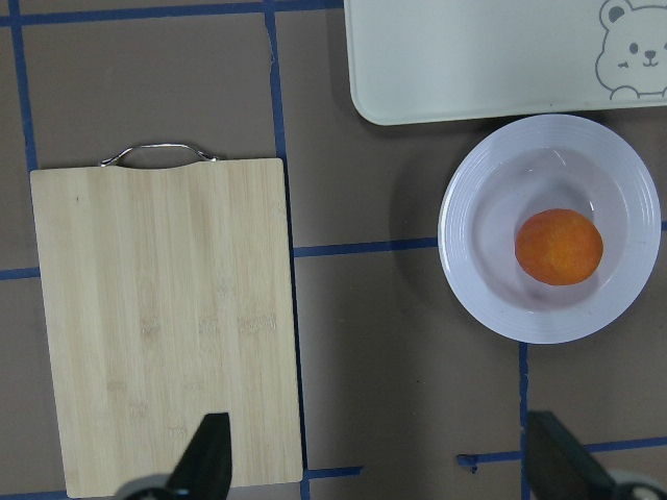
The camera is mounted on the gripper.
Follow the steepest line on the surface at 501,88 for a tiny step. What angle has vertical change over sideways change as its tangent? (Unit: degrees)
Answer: 1
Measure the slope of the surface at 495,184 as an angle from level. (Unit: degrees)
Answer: 29
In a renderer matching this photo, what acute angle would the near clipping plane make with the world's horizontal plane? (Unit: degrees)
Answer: 6
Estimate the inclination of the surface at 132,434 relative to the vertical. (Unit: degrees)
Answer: 88
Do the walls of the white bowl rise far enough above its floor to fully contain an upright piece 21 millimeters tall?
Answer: yes
